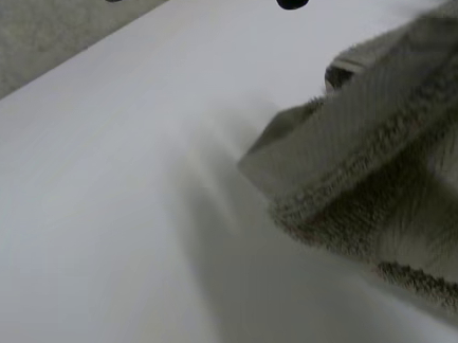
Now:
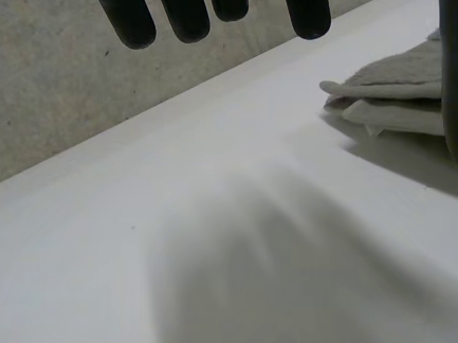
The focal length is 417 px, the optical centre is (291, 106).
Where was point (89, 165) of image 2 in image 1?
[57, 110]
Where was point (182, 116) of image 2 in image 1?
[147, 52]
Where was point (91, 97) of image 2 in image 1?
[42, 28]
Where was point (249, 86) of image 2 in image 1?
[214, 16]
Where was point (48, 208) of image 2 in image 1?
[25, 163]
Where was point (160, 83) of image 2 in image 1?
[115, 7]
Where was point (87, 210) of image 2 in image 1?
[69, 170]
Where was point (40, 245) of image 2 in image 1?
[30, 210]
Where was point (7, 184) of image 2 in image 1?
out of view
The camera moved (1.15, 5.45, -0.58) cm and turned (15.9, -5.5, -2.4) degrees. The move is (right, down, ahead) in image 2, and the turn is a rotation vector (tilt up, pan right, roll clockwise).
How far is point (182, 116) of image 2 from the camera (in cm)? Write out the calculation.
In image 1: (147, 52)
Lens distortion: small
Corrected for the turn = (147, 52) rotated by (-15.9, 5.5, 2.4) degrees = (190, 163)
Disparity in y = 163 - 116 = 47 px
Pixels from centre = 163 - 106 = 57 px
Depth = (focal length * move down - pixels from centre * move ahead) / disparity = (417 * 5.45 - 57 * (-0.58)) / 47 = (2272.65 - (-33.06)) / 47 = 2305.71 / 47 = 49.1 cm
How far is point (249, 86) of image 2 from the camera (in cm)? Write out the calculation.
In image 1: (214, 16)
Lens distortion: small
Corrected for the turn = (214, 16) rotated by (-15.9, 5.5, 2.4) degrees = (258, 131)
Disparity in y = 131 - 86 = 45 px
Pixels from centre = 131 - 106 = 25 px
Depth = (focal length * move down - pixels from centre * move ahead) / disparity = (417 * 5.45 - 25 * (-0.58)) / 45 = (2272.65 - (-14.5)) / 45 = 2287.15 / 45 = 50.8 cm
